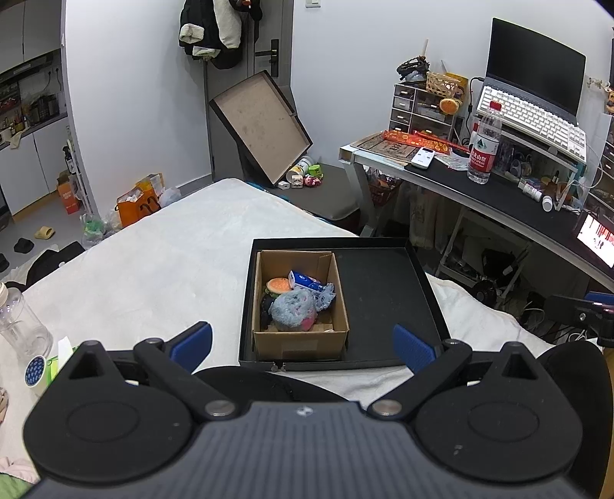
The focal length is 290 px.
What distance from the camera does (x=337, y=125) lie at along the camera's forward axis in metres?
1.178

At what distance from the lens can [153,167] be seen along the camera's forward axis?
1582 mm

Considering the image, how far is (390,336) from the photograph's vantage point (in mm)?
538

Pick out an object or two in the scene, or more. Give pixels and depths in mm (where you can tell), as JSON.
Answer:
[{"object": "clear plastic bottle", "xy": [21, 326]}, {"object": "large box lid", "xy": [260, 123], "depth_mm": 1031}, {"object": "small cardboard box", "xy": [299, 339], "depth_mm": 435}, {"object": "shallow black tray", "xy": [380, 291], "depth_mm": 628}, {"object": "white bed", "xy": [153, 261], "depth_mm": 682}, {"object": "small blue-white tissue pack", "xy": [304, 282], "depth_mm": 568}]

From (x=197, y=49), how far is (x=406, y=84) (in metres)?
1.098

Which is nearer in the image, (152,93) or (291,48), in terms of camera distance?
(291,48)

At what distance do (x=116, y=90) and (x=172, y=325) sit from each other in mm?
1469

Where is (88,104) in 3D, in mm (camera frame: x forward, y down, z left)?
(1063, -831, 1175)

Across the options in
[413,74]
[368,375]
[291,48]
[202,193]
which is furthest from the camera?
[291,48]

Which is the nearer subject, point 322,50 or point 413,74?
point 413,74

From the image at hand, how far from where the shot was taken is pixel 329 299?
1.702 ft

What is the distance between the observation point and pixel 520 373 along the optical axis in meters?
0.070

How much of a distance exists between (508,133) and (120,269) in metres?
1.100

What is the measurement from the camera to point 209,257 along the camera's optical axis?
0.704 m

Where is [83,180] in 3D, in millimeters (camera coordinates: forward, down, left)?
(1375, -485, 1407)

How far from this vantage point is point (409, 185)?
3.184 feet

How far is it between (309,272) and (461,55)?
88.8 cm

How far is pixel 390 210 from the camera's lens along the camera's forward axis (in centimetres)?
118.6
